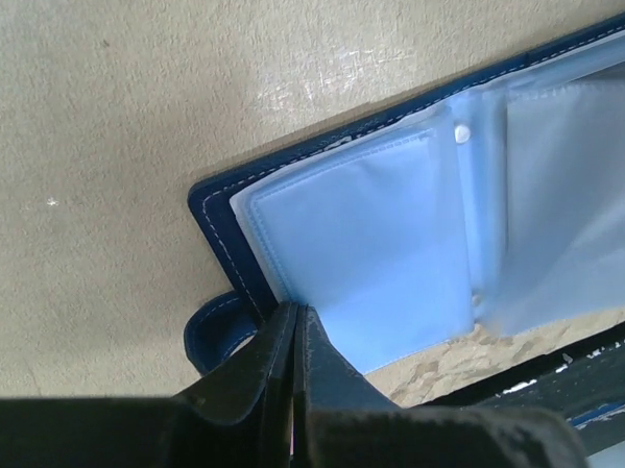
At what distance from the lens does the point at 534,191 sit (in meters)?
0.150

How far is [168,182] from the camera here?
0.389 ft

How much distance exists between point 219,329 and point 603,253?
0.518 feet

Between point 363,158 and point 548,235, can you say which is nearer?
point 363,158

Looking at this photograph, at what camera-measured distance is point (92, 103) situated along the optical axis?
103 millimetres

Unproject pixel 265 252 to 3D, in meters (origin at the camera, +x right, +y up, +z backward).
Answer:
(-0.014, -0.006, -0.133)

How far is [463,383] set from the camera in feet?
0.701

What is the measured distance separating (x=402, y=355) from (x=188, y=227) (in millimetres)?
102

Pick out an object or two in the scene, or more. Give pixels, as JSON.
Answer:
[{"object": "lifted clear sleeve", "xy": [581, 194]}]

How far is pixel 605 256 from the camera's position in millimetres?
186

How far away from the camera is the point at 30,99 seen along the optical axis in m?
0.100

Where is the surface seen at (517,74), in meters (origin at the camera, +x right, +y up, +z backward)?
(0.058, 0.045, -0.125)

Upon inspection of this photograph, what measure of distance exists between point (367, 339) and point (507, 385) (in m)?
0.104

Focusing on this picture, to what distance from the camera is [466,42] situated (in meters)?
0.119

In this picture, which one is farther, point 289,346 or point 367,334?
point 367,334

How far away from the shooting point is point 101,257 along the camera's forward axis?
126 mm

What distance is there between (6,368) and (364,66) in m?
0.138

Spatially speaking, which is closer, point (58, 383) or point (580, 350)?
point (58, 383)
